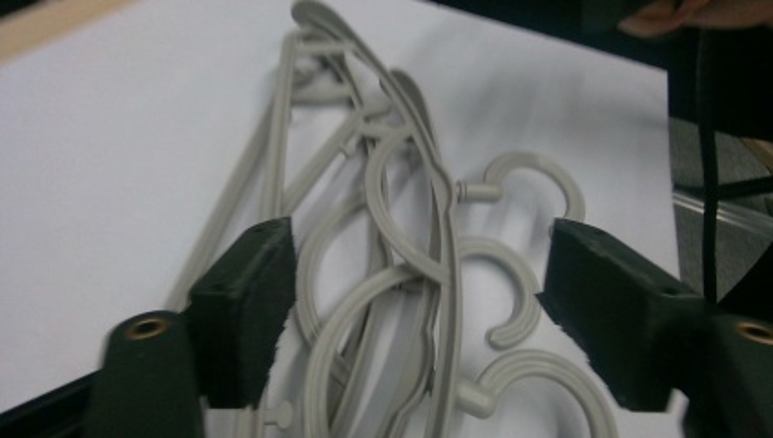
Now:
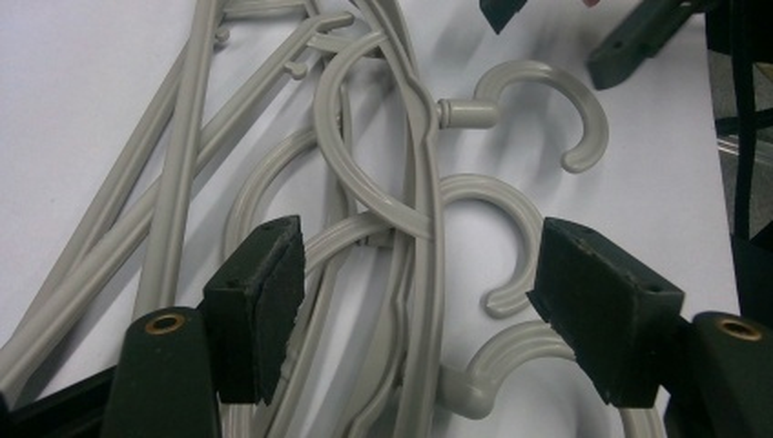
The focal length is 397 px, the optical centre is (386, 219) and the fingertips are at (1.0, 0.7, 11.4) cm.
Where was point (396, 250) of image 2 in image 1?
[424, 295]
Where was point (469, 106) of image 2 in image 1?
[480, 186]
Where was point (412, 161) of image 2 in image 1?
[437, 226]
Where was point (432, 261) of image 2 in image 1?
[453, 302]
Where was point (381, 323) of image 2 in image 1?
[414, 346]
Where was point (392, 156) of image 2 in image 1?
[419, 221]
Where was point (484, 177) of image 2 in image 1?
[489, 240]
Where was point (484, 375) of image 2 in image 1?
[489, 385]
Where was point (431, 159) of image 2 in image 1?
[452, 225]
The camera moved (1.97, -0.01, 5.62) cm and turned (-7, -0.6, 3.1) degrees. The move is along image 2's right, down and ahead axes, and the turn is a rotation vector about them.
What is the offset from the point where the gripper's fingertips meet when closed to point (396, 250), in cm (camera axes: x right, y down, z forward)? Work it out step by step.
In image 1: (424, 295)
Lens distortion: small
Without the rotation = (424, 295) rotated by (7, 0.6, -3.1) degrees = (430, 243)
Disparity in x = 430 - 396 = 34 px
Pixels from centre = 430 - 386 = 44 px
Depth = (focal length * move right - pixels from centre * move ahead) / disparity = (397 * 1.97 - 44 * 5.62) / 34 = (782.09 - 247.28) / 34 = 534.81 / 34 = 15.7 cm
Right of the camera = (x - centre x) * depth / focal length = (396 - 386) * 15.7 / 397 = 0.4 cm
Down from the camera = (y - centre y) * depth / focal length = (250 - 219) * 15.7 / 397 = 1.2 cm
From the fingertips = (right, down, depth) - fingertips = (0.4, 1.2, 15.7) - (1.0, 0.7, 11.4) = (-0.6, 0.5, 4.3) cm
Between the fingers? no
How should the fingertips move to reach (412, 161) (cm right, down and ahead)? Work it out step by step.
In image 1: (437, 226)
Lens distortion: small
Without the rotation = (437, 226) rotated by (7, 0.6, -3.1) degrees = (441, 174)
Disparity in x = 441 - 412 = 29 px
Pixels from centre = 441 - 386 = 55 px
Depth = (focal length * move right - pixels from centre * move ahead) / disparity = (397 * 1.97 - 55 * 5.62) / 29 = (782.09 - 309.1) / 29 = 472.99 / 29 = 16.3 cm
Right of the camera = (x - centre x) * depth / focal length = (412 - 386) * 16.3 / 397 = 1.1 cm
Down from the camera = (y - centre y) * depth / focal length = (161 - 219) * 16.3 / 397 = -2.4 cm
From the fingertips = (right, down, depth) - fingertips = (1.1, -2.4, 16.3) - (1.0, 0.7, 11.4) = (0.1, -3.1, 4.9) cm
Between the fingers? no
